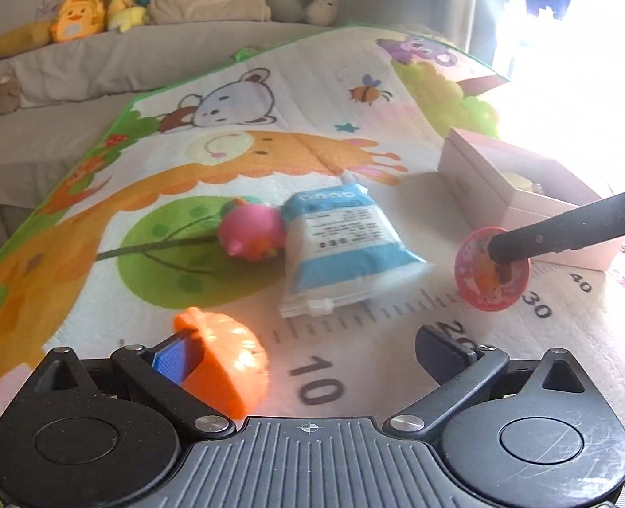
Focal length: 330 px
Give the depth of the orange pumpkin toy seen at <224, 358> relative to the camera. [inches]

about 4.6 inches

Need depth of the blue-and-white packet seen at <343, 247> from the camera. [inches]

about 7.7 inches

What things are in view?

A blue-and-white packet, an orange toy, a round pink toy, an open pink box, a round red-pink item by a dark rod, a printed mat, a sofa with soft toys, and gripper jaws.

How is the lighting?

Bright light washes out the upper right, while the rest is fairly clear.

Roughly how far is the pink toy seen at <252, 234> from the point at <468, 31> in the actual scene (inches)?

about 39.8 inches

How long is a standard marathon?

About 42.2 kilometres

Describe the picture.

A black gripper reaches over a colourful animal-print mat with a packet, small toys and an open pink box on it, in front of a sofa with soft toys.

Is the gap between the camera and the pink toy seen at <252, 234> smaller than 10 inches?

yes

